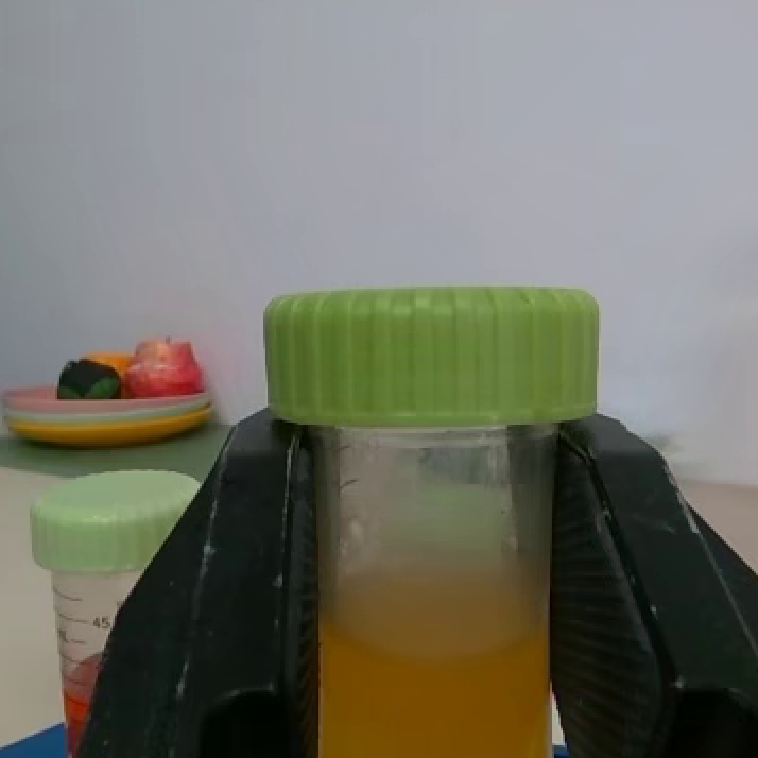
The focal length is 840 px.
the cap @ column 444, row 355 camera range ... 74 millimetres
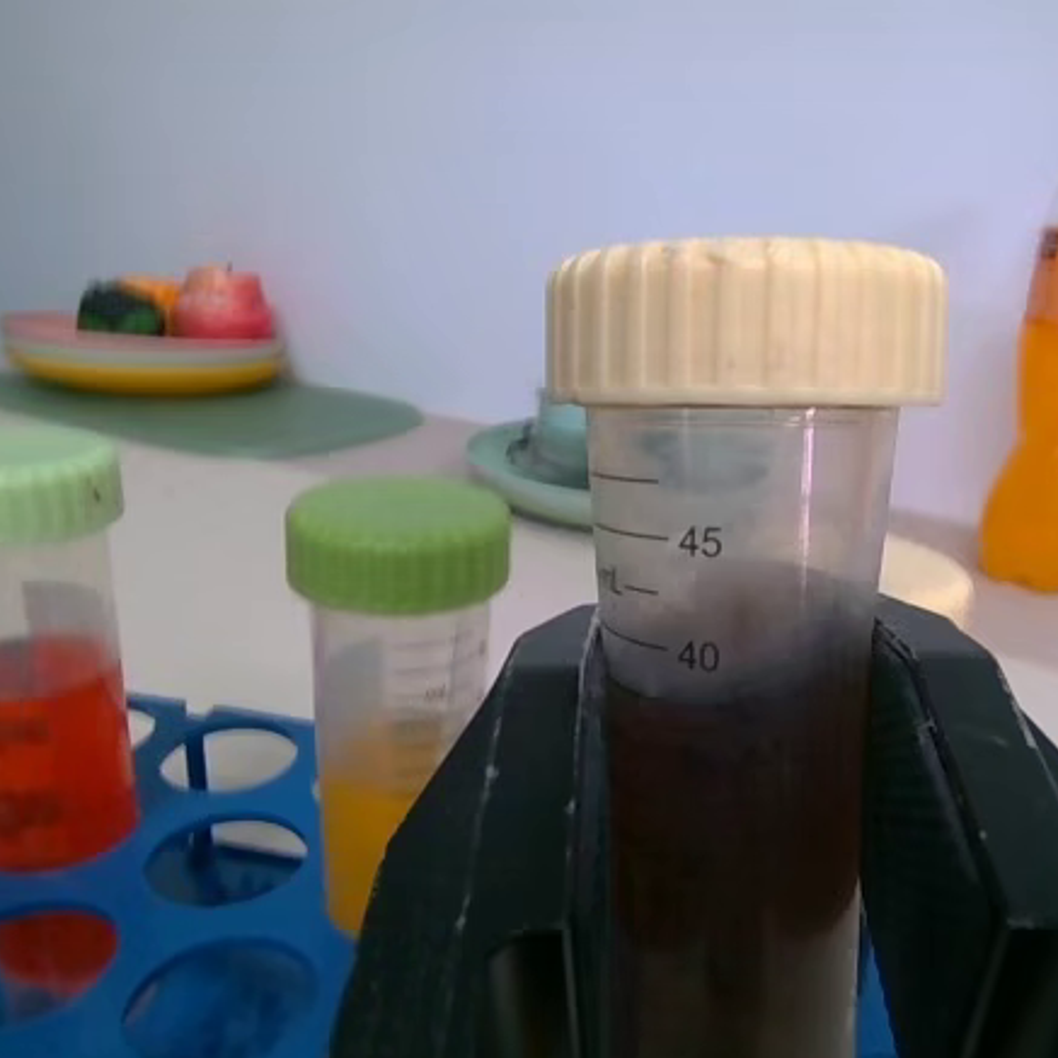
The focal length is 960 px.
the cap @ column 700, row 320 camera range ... 72 millimetres
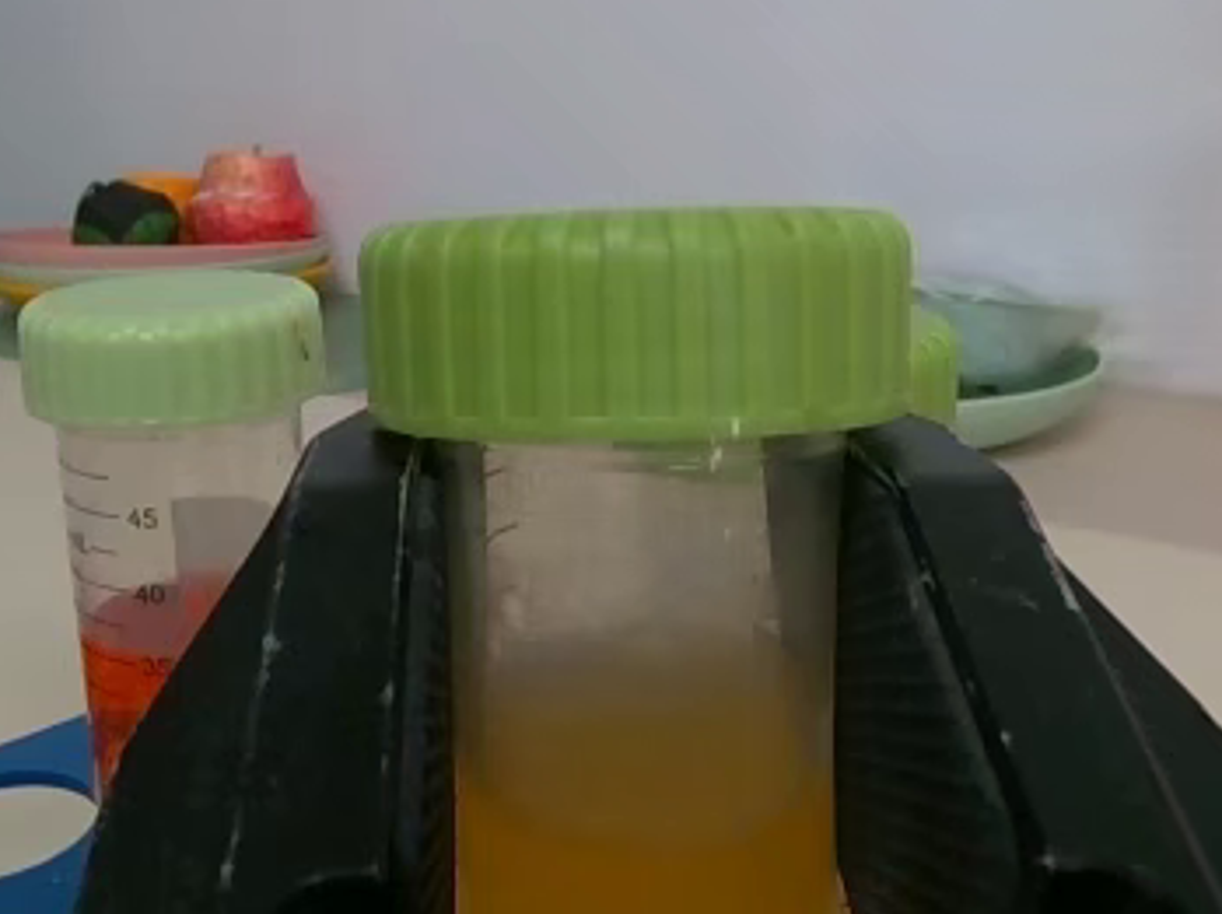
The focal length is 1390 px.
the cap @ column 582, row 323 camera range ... 74 millimetres
